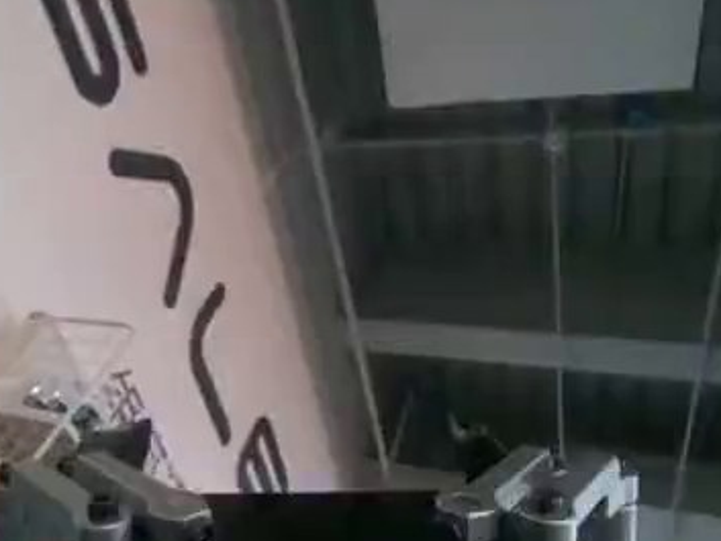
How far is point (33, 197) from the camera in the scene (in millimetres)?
1572

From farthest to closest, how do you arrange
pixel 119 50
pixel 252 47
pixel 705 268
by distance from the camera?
pixel 705 268, pixel 252 47, pixel 119 50

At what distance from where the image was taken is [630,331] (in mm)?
3693

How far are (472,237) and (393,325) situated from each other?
71.8 centimetres

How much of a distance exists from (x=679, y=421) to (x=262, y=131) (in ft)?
9.992

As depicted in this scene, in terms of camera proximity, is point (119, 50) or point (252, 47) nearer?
point (119, 50)

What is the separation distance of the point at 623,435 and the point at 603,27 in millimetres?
2828

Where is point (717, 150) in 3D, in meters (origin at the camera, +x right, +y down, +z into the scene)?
(1.692, -0.577, 3.466)

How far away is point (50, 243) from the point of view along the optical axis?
64.21 inches

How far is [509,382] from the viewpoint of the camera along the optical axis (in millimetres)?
4460

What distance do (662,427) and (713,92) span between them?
2041mm

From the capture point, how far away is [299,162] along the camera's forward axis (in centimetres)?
326.3

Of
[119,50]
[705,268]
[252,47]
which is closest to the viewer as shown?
[119,50]

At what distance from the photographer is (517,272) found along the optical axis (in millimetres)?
4069

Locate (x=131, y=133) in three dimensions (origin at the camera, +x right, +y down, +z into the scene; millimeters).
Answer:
(-686, -409, 1956)

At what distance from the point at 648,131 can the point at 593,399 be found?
1.701 metres

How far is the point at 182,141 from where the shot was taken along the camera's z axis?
2.231 m

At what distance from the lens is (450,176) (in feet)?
12.881

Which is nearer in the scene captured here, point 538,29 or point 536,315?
point 538,29

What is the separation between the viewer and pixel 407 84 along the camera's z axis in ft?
9.267

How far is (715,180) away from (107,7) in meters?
3.025

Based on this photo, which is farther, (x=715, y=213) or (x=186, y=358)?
(x=715, y=213)

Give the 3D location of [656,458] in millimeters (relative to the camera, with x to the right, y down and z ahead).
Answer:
(1794, 1152, 4389)
